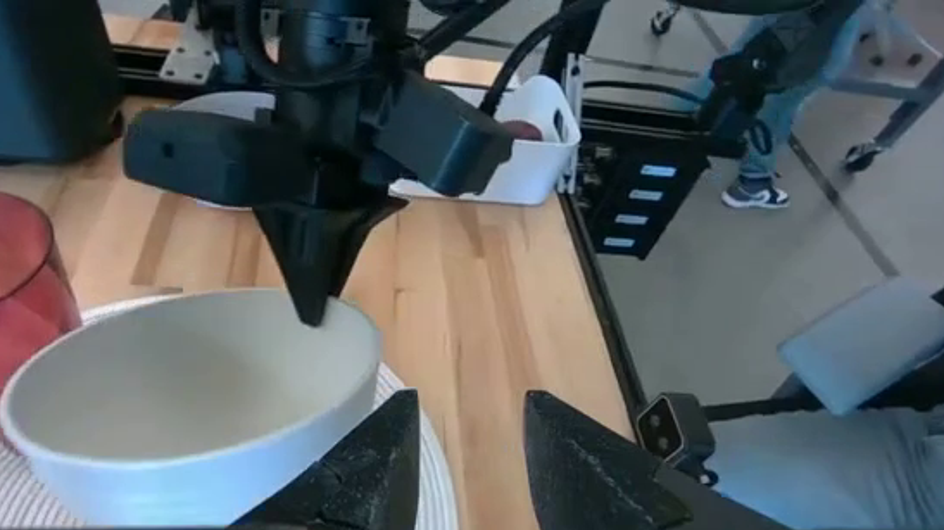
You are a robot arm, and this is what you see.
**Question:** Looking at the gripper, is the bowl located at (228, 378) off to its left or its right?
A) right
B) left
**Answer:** B

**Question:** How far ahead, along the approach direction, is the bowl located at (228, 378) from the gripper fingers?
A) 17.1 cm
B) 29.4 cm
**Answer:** A

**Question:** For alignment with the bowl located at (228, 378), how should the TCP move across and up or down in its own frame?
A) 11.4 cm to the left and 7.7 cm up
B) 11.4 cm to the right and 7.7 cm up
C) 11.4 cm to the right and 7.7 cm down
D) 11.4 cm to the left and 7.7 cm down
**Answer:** D

